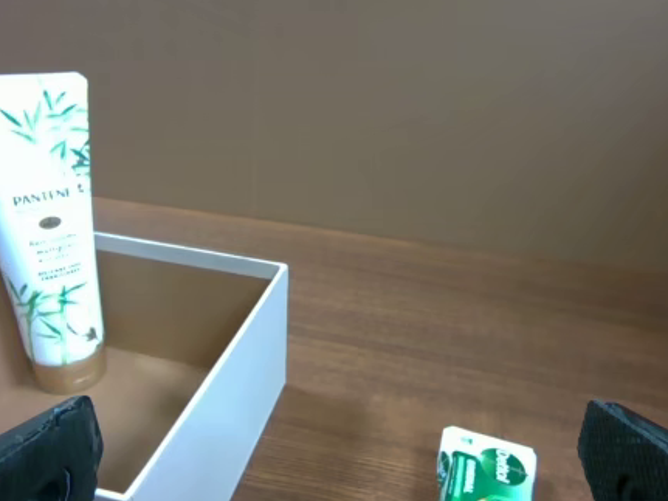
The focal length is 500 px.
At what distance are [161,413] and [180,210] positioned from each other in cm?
37.2

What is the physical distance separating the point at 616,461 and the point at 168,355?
36.0cm

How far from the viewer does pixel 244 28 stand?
0.559 m

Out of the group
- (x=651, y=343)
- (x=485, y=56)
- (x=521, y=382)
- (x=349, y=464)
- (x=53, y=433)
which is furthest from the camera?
(x=485, y=56)

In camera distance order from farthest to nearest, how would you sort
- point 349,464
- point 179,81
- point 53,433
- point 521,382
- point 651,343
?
point 179,81 > point 651,343 > point 521,382 > point 349,464 > point 53,433

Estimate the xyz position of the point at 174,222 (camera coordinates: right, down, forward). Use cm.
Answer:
(-19.8, -3.5, 63.4)

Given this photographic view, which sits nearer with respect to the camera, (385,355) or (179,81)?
(385,355)

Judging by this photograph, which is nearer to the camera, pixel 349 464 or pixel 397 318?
pixel 349 464

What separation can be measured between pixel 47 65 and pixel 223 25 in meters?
0.242

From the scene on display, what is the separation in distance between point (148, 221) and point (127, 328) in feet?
0.901

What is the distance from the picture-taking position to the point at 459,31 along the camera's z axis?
51.6cm

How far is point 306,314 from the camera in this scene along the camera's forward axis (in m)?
0.471

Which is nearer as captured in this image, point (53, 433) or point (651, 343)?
point (53, 433)

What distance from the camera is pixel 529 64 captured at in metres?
0.516

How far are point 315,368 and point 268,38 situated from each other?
37.1 cm

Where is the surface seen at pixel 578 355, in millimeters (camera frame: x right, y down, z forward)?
(216, 93, 435)

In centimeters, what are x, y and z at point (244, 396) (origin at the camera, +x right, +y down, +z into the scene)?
(-4.9, 8.0, 28.1)

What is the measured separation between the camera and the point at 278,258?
0.568 meters

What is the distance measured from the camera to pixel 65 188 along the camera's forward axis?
314mm

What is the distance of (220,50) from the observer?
575 millimetres

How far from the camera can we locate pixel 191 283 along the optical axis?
0.356 m

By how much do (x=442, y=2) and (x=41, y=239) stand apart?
43.0 cm

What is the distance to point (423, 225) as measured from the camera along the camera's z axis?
62.2cm
